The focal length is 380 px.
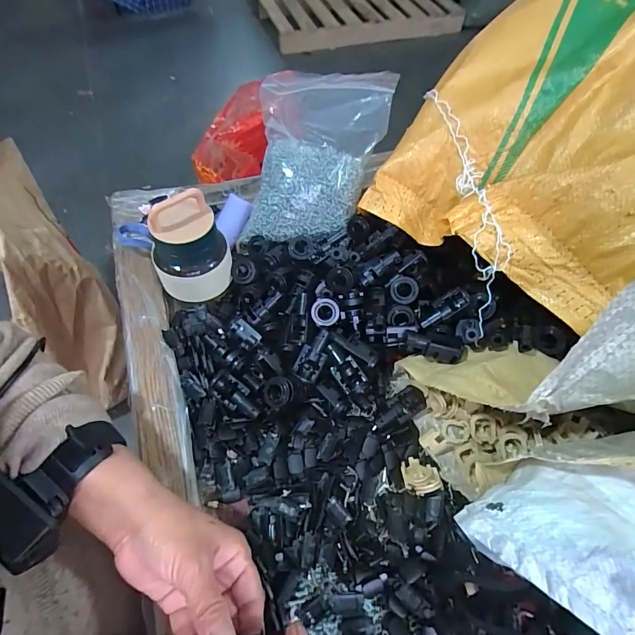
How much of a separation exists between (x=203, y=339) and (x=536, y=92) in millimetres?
411

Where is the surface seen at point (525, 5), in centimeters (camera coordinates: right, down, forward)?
(21.8, -32.9, 40.1)

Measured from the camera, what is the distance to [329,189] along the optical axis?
1.370ft

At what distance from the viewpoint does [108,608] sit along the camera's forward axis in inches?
11.71

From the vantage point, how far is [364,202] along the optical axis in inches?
16.86

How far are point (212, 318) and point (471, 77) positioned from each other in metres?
0.371

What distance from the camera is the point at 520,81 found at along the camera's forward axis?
37.6 centimetres

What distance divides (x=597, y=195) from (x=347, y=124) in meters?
0.265

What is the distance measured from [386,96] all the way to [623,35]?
0.727 feet

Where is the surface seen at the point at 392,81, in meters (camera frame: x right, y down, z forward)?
(0.085, -0.266, 0.429)

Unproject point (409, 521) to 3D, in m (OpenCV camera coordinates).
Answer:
(0.076, 0.170, 0.317)

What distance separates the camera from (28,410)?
26.7 centimetres

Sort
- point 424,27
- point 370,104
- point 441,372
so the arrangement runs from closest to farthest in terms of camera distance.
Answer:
point 441,372 → point 370,104 → point 424,27

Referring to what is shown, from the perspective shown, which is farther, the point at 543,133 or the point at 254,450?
the point at 543,133

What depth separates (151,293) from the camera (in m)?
0.428

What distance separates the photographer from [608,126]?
0.360 m

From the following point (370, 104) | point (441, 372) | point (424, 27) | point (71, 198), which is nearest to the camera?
point (441, 372)

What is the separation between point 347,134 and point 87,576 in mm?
492

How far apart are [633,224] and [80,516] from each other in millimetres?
481

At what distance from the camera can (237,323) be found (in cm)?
37.5

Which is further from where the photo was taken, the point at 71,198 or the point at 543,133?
the point at 71,198

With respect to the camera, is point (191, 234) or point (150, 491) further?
point (191, 234)

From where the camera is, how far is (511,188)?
1.213ft
